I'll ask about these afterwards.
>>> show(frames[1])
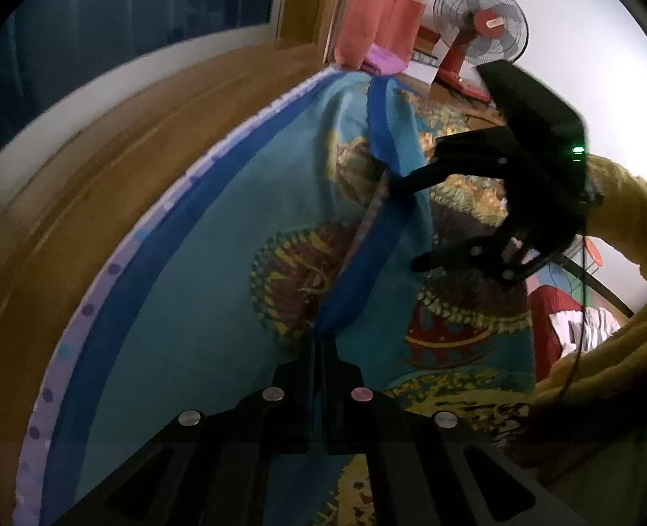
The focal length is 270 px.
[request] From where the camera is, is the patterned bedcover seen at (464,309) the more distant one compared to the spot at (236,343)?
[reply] Yep.
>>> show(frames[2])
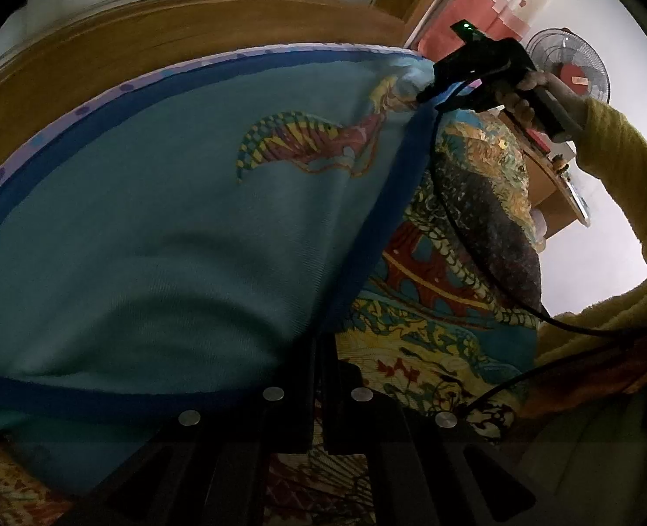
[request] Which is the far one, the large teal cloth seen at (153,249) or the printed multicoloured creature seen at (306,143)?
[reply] The printed multicoloured creature.
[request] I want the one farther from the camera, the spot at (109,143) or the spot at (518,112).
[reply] The spot at (518,112).
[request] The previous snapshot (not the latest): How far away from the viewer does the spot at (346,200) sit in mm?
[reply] 280 mm.
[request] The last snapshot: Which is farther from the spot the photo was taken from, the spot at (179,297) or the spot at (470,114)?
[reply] The spot at (470,114).
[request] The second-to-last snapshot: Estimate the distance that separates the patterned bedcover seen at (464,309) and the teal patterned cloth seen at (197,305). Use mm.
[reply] 234 mm.
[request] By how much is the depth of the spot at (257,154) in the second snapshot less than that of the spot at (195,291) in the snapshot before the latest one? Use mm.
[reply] 36 mm.
